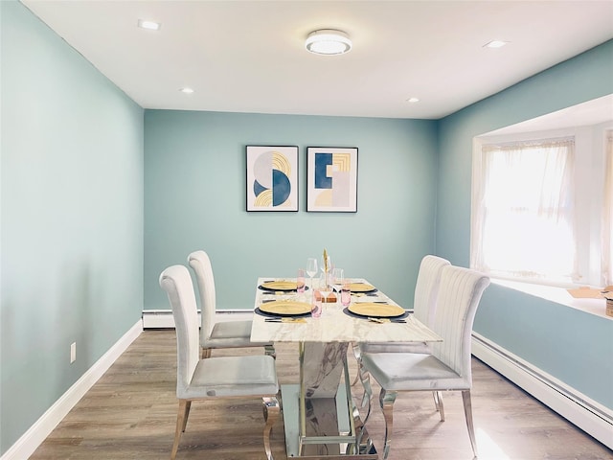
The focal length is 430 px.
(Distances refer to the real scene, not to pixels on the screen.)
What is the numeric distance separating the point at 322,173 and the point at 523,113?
6.91ft

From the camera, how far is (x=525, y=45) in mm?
2555

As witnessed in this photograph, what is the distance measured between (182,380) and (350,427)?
979 millimetres

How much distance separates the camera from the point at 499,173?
395cm

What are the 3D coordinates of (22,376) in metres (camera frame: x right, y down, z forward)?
(-1.48, 0.76, 2.22)

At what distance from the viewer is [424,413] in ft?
9.29

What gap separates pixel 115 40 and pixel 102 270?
172 centimetres

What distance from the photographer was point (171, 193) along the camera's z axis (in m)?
4.60

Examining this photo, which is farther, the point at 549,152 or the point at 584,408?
the point at 549,152

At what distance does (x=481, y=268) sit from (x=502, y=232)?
1.34 ft

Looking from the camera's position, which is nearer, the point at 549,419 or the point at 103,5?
the point at 103,5

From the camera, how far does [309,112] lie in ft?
15.0

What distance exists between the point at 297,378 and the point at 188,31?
8.46 ft

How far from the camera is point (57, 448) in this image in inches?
91.9

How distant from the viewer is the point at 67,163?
107 inches

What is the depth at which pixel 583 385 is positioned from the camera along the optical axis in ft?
8.76

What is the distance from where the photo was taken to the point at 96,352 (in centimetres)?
325

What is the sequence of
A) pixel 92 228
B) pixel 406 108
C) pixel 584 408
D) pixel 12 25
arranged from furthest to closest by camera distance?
pixel 406 108
pixel 92 228
pixel 584 408
pixel 12 25

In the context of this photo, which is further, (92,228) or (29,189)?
(92,228)

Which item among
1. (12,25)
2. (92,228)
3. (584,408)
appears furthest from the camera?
(92,228)

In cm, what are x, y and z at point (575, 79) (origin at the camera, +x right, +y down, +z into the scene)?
(171, -96, 271)

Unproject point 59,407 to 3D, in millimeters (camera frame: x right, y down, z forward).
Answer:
(-1507, 1085, 2602)

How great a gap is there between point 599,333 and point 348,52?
91.7 inches
